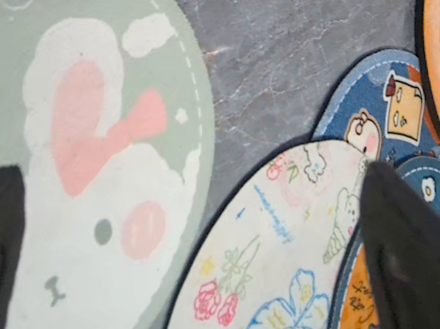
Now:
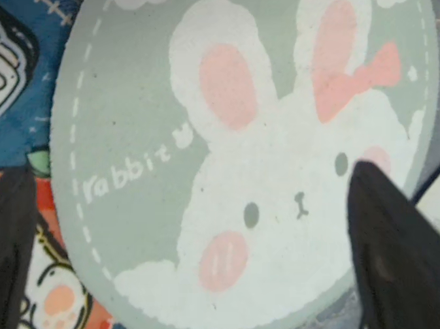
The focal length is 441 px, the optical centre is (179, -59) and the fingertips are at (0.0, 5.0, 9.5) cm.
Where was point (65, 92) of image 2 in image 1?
out of view
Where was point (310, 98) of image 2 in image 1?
[52, 174]
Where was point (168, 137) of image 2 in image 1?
out of view
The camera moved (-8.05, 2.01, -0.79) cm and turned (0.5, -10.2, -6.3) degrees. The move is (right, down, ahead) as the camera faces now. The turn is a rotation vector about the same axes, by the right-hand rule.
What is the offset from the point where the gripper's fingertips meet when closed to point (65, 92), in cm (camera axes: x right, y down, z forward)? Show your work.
Same point in image 1: out of view, so can't triangulate
Depth by eye ≈ 14.1 cm
Right of the camera ≈ -3.6 cm
Down from the camera ≈ 4.5 cm
From the fingertips = (right, down, depth) − fingertips = (-3.6, 4.5, 14.1) − (0.0, 5.0, 9.5) = (-3.6, -0.5, 4.6) cm
Would the fingertips close on that exact spot? no
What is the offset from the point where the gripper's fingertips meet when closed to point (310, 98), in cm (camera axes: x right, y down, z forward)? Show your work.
Same point in image 1: (52, 174)
Lens distortion: small
Without the rotation = (52, 174) rotated by (-0.5, 10.2, 6.3) degrees = (109, 159)
Shift in x = 109 − 310 = -201 px
Pixels from centre = 109 − 179 = -70 px
Depth = (focal length × move right − pixels from centre × move ahead) ÷ shift = (441 × (-8.05) − (-70) × (-0.79)) ÷ (-201) = (-3550.05 − 55.3) ÷ (-201) = -3605.35 ÷ (-201) = 17.9 cm
Right of the camera ≈ 5.4 cm
Down from the camera ≈ 6.0 cm
From the fingertips = (right, down, depth) − fingertips = (5.4, 6.0, 17.9) − (0.0, 5.0, 9.5) = (5.4, 1.0, 8.4) cm
Would the fingertips close on that exact spot? no
